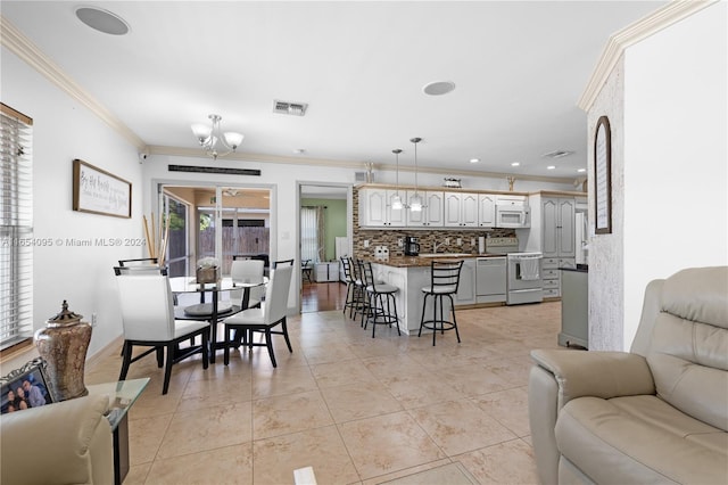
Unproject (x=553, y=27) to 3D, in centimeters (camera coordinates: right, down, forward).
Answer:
(122, -138, 213)

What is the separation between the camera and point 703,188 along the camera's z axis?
1.86 m

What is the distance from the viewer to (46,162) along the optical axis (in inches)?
100

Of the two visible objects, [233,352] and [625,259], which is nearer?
[625,259]

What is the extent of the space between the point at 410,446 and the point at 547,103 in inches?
131

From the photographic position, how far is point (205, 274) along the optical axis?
3.30 metres

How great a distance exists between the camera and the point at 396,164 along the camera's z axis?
19.2 feet

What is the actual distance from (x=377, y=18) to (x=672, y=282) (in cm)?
220

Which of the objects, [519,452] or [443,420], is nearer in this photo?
[519,452]

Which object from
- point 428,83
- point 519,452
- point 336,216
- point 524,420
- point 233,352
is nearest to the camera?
point 519,452

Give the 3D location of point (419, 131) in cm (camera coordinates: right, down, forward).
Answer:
(70, -140, 418)

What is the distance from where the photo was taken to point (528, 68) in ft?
8.70

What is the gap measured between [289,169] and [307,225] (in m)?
4.10

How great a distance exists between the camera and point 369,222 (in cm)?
568

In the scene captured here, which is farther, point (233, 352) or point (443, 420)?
point (233, 352)

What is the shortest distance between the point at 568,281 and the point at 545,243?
9.65ft

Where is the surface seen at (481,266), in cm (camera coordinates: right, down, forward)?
(202, 42, 570)

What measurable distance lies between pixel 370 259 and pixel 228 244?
2.39m

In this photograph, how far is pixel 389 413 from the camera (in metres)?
2.29

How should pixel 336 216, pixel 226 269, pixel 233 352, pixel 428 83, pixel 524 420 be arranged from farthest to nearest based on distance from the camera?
pixel 336 216, pixel 226 269, pixel 233 352, pixel 428 83, pixel 524 420

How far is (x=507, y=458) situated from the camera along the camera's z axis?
1.82 metres

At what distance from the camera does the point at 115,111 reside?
3.46 m

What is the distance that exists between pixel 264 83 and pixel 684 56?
2907 millimetres
